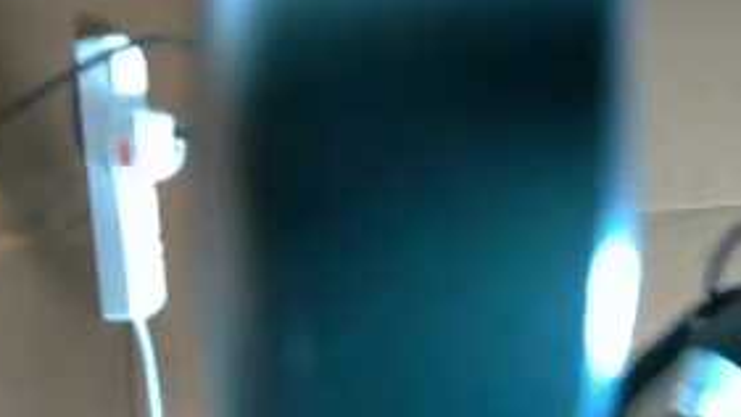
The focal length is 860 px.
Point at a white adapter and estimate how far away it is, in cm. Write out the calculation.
Position in the image: (133, 146)
Endpoints: (122, 36), (152, 311)
Span in pixels = √((152 - 122)² + (311 - 36)²) = 277 px
Physical span ≈ 20.6 cm
Depth = focal length · physical span / span in pixels = 860 · 20.6 / 277 = 64.0 cm
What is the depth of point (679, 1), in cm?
92.6
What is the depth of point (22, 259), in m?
0.54
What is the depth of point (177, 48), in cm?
78.9
